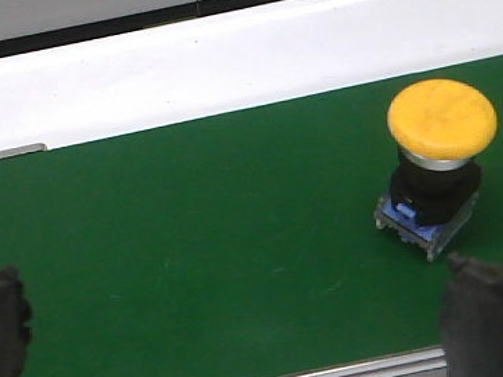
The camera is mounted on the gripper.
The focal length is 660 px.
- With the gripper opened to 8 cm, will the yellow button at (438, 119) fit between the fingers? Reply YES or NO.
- YES
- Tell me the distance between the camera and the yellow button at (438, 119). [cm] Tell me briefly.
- Approximately 24.0 cm.
